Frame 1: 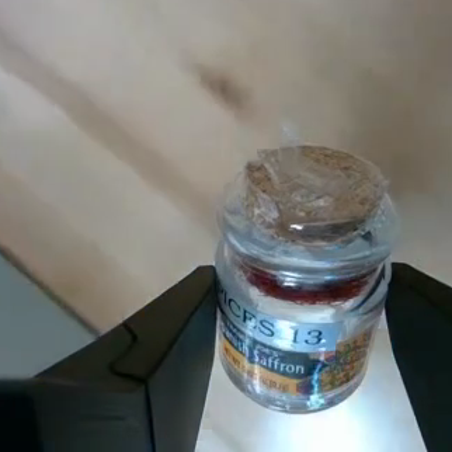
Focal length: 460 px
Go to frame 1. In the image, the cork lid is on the right.
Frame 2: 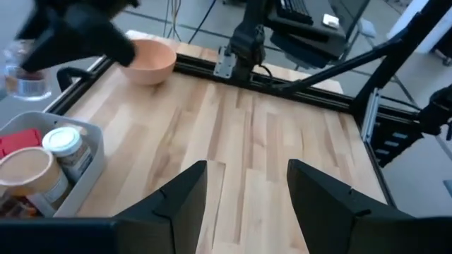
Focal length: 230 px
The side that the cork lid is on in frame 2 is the left.
